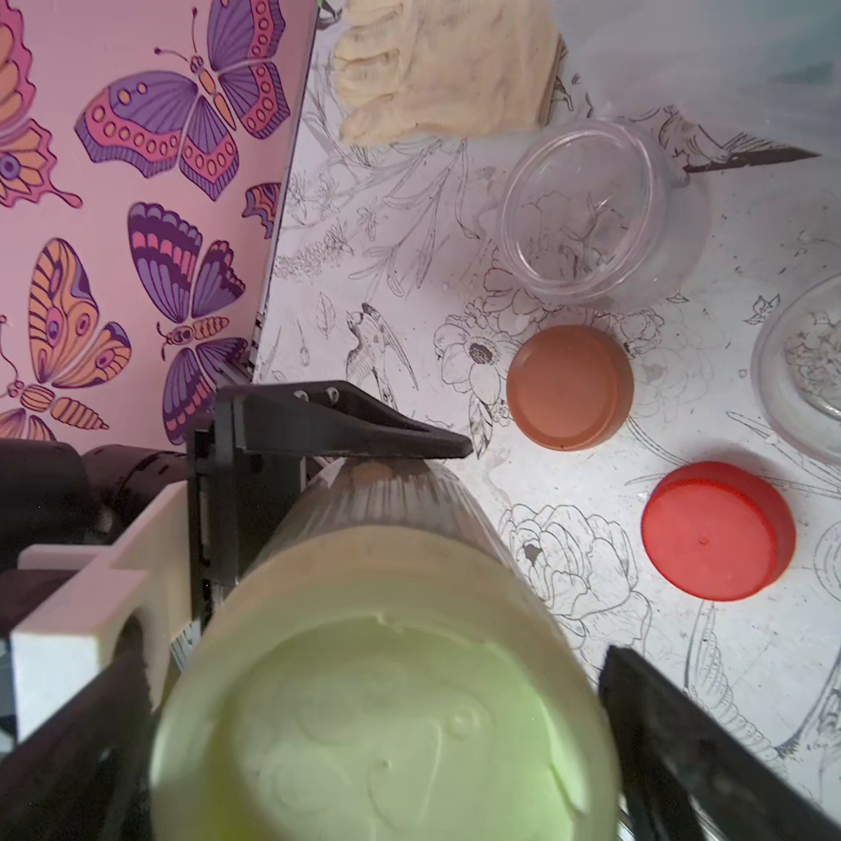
Were this image turned on its side counterclockwise, would the red lid at (718, 527) be shown above or below the brown lid at (569, 380)?
1) below
2) above
2)
Suppose the brown lid at (569, 380) stays put and the red lid at (718, 527) gets nudged toward it. Seen from the camera, does the red lid at (718, 527) slide right or left?
1) left
2) right
1)
If the gripper shifted slightly right, as seen from its camera, would its distance to the emptied jar become larger or smaller?
1) smaller
2) larger
1)
Would turning the camera to the right make the emptied jar drift toward the edge of the frame?
1) yes
2) no
2)
